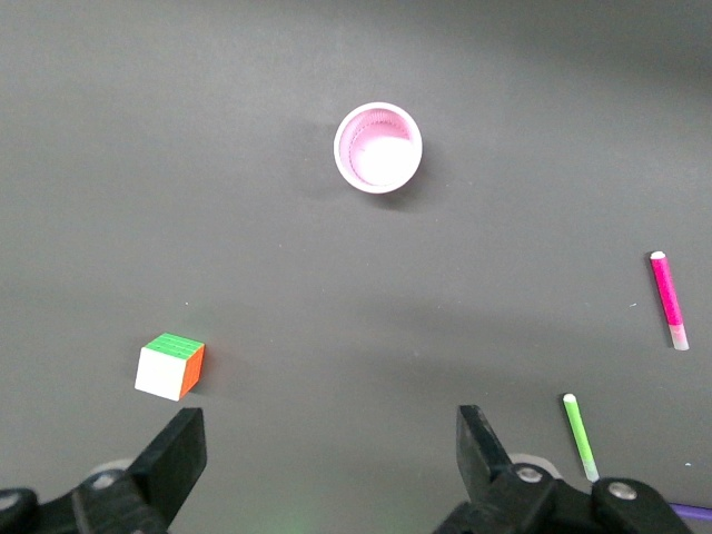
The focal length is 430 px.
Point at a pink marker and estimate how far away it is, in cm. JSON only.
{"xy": [663, 277], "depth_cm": 52.4}
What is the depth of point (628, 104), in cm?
49.9
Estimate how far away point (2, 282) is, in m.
0.607
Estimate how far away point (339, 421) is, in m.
0.608
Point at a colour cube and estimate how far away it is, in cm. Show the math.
Position in the image: (171, 361)
Opposite edges: (140, 357), (200, 375)
Apparent size = sqrt((200 - 140)^2 + (375 - 357)^2) = 63 px
Actual size: about 8.1 cm
Distance from the camera = focal length * actual size / apparent size = 430 * 8.1 / 63 = 55.3 cm
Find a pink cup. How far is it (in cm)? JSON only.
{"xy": [376, 141], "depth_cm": 52.7}
